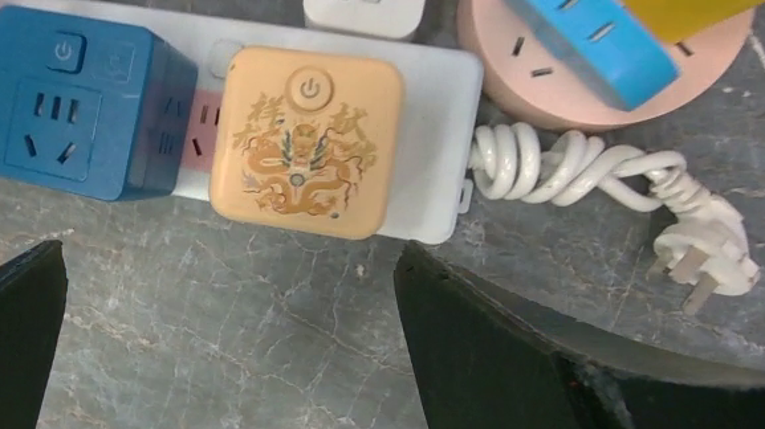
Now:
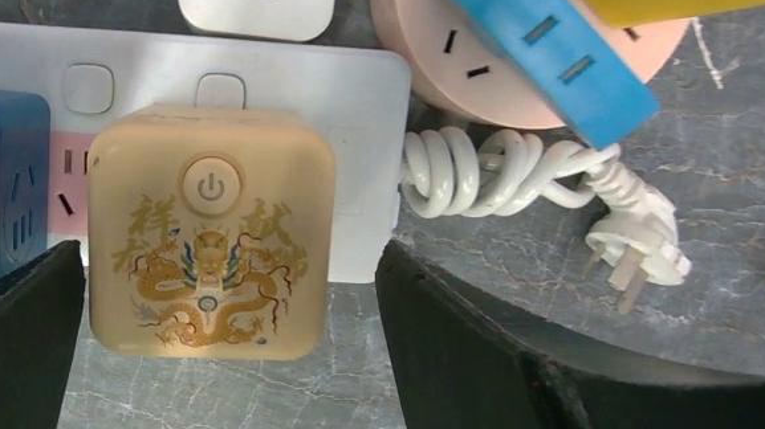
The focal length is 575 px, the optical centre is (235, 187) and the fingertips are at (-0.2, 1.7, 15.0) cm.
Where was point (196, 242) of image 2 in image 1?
[294, 131]
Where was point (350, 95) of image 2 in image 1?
[429, 81]
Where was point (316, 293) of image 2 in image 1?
[381, 182]
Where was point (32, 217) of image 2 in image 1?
[173, 140]
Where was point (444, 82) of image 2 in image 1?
[512, 79]
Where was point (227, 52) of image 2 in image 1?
[335, 41]
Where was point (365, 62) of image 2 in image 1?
[443, 56]
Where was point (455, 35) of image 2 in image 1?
[522, 41]
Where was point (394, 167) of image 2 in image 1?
[463, 138]
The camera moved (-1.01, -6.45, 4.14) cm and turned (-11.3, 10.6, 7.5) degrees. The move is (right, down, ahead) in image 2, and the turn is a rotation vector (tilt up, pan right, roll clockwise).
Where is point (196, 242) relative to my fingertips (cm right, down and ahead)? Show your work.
In image 1: (294, 131)
Lens distortion: small
With the camera's turn undone = (294, 131) rotated by (11.3, -10.6, -7.5) degrees = (172, 12)
Disparity in y = 12 - 242 = -230 px
Pixels from centre = 12 - 187 = -175 px
Depth = (focal length * move down - pixels from centre * move ahead) / disparity = (575 * (-6.45) - (-175) * 4.14) / (-230) = (-3708.75 - (-724.5)) / (-230) = -2984.25 / (-230) = 13.0 cm
Right of the camera = (x - centre x) * depth / focal length = (196 - 235) * 13.0 / 575 = -0.9 cm
Down from the camera = (y - centre y) * depth / focal length = (242 - 187) * 13.0 / 575 = 1.2 cm
From the fingertips = (right, down, depth) - fingertips = (-0.9, 1.2, 13.0) - (-0.2, 1.7, 15.0) = (-0.7, -0.5, -2.0) cm
Is that point where the fingertips would close? maybe
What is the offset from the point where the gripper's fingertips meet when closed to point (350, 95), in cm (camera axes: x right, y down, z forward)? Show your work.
In image 1: (429, 81)
Lens distortion: small
With the camera's turn undone = (429, 81) rotated by (11.3, -10.6, -7.5) degrees = (301, -53)
Disparity in y = -53 - 95 = -148 px
Pixels from centre = -53 - 187 = -240 px
Depth = (focal length * move down - pixels from centre * move ahead) / disparity = (575 * (-6.45) - (-240) * 4.14) / (-148) = (-3708.75 - (-993.6)) / (-148) = -2715.15 / (-148) = 18.3 cm
Right of the camera = (x - centre x) * depth / focal length = (350 - 235) * 18.3 / 575 = 3.7 cm
Down from the camera = (y - centre y) * depth / focal length = (95 - 187) * 18.3 / 575 = -2.9 cm
From the fingertips = (right, down, depth) - fingertips = (3.7, -2.9, 18.3) - (-0.2, 1.7, 15.0) = (3.9, -4.6, 3.3) cm
Is that point where the fingertips would close? no
